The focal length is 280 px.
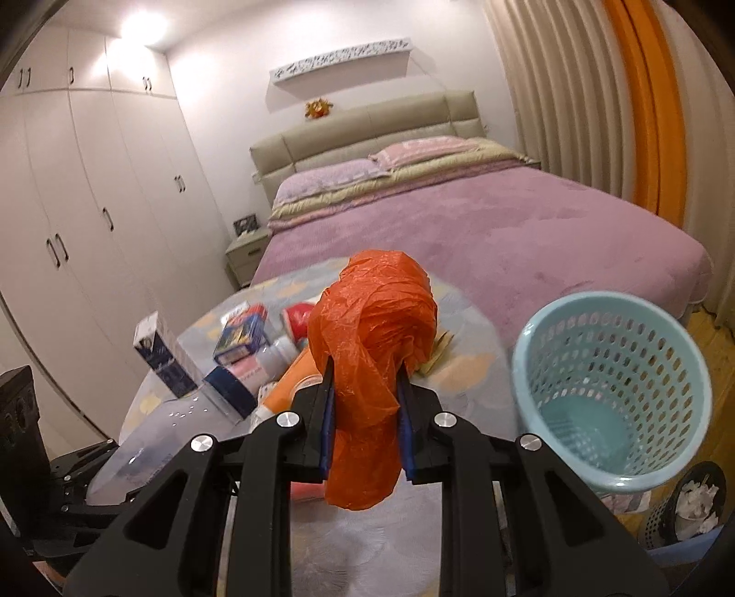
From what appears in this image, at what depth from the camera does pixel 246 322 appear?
32.7 centimetres

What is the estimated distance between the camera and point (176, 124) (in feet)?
5.161

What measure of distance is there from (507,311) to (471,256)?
27.0cm

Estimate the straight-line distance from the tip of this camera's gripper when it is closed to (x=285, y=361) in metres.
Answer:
0.184

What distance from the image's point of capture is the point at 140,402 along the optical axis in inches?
13.59

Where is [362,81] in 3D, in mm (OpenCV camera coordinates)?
(-41, -1771, 1810)

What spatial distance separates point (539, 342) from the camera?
11.46 inches

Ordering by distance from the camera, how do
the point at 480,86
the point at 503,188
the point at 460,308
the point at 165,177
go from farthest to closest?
the point at 480,86 → the point at 165,177 → the point at 503,188 → the point at 460,308

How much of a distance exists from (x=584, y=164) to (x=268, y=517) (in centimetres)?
231.5

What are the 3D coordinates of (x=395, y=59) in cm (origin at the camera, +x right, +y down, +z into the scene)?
(23.7, -199.6, 171.8)

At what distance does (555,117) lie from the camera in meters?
1.465

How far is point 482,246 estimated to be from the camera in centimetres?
80.5

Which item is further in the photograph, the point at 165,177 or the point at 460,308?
the point at 165,177

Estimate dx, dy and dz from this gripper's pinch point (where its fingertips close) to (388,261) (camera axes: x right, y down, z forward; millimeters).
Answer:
(9, -54, 1)

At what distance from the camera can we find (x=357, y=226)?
1.264m

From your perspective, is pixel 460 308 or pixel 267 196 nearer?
pixel 460 308

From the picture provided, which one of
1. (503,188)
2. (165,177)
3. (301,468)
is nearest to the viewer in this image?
(301,468)

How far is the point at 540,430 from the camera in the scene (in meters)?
0.187

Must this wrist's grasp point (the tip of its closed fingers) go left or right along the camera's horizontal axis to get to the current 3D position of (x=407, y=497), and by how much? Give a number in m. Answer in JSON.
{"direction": "right", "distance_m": 0.030}

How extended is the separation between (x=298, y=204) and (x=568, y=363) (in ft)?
5.114

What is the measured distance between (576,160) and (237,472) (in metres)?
2.398

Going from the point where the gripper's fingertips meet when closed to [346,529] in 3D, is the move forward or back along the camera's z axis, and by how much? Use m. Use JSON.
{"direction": "forward", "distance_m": 0.035}

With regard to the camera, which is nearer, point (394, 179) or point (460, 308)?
point (460, 308)

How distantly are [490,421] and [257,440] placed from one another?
20.7 cm

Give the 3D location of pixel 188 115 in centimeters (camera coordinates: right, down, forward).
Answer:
(-155.3, -159.8, 170.1)

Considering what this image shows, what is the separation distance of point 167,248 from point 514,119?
9.858 feet

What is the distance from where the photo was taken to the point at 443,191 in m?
1.395
